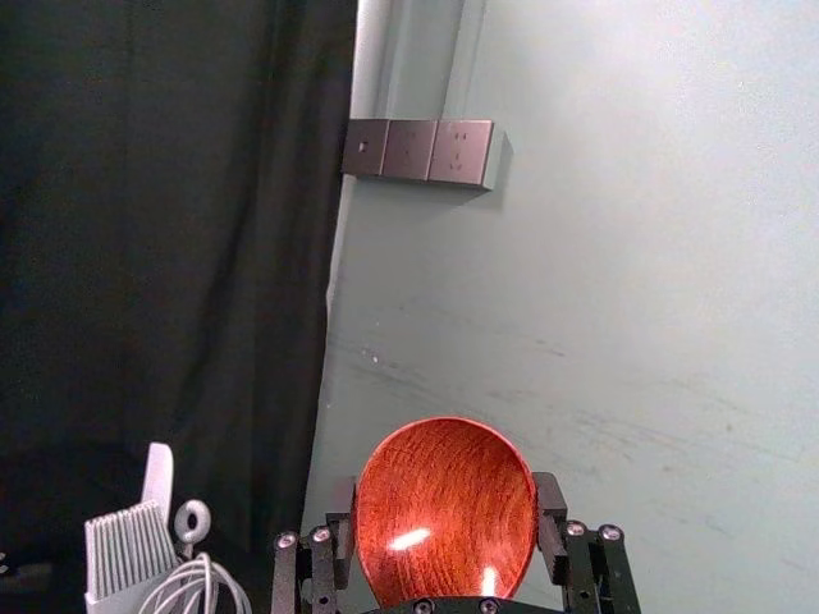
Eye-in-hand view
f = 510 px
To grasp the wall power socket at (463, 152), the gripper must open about 8.5cm.
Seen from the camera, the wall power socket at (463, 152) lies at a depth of 69.0cm.
